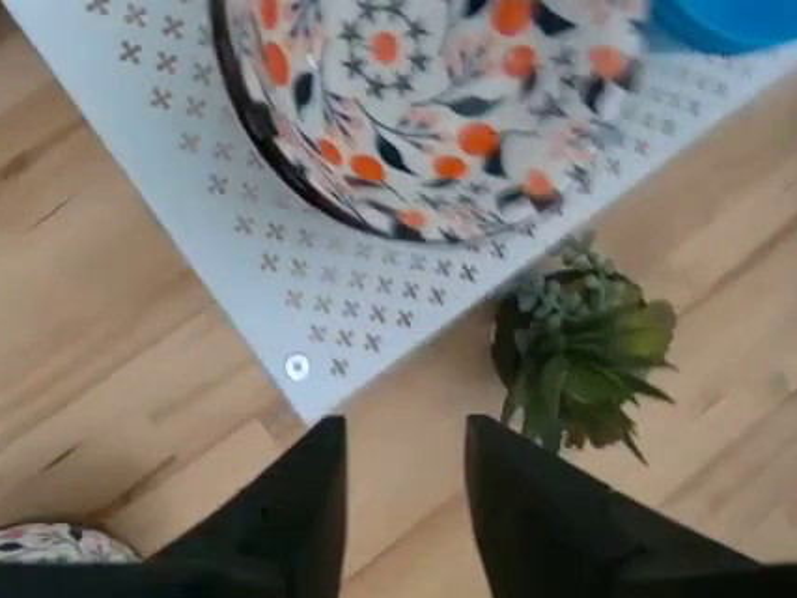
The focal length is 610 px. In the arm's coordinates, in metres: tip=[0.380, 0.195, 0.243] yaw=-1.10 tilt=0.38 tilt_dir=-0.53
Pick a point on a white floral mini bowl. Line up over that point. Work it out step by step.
White floral mini bowl: at (428, 105)
Spot straight below the gripper: (277, 346)
Error right in the image ≈ 0.049 m
Error up in the image ≈ 0.085 m
Image right, in the arm's axes = (cos(yaw), sin(yaw)) = (cos(-1.10), sin(-1.10)) = (0.454, -0.891)
Image up, in the arm's axes = (-sin(yaw), cos(yaw)) = (0.891, 0.454)
Move = error right × image right + error up × image up = 0.049 × (0.454, -0.891) + 0.085 × (0.891, 0.454) = (0.098, -0.005) m
New position = tip + move = (0.380, 0.195) + (0.098, -0.005) = (0.478, 0.190) m
Distance to move = √(0.098² + (-0.005)²) = 0.098 m
Lined up already (within 0.02 m)? 0.098 ≥ 0.02, so no
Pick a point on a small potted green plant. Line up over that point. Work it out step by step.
Small potted green plant: at (581, 344)
Spot straight below the gripper: (277, 346)
Error right in the image ≈ 0.179 m
Error up in the image ≈ -0.015 m
Image right, in the arm's axes = (cos(yaw), sin(yaw)) = (cos(-1.10), sin(-1.10)) = (0.454, -0.891)
Image up, in the arm's axes = (-sin(yaw), cos(yaw)) = (0.891, 0.454)
Move = error right × image right + error up × image up = 0.179 × (0.454, -0.891) + (-0.015) × (0.891, 0.454) = (0.068, -0.166) m
New position = tip + move = (0.380, 0.195) + (0.068, -0.166) = (0.448, 0.029) m
Distance to move = √(0.068² + (-0.166)²) = 0.179 m
Lined up already (within 0.02 m)? 0.179 ≥ 0.02, so no
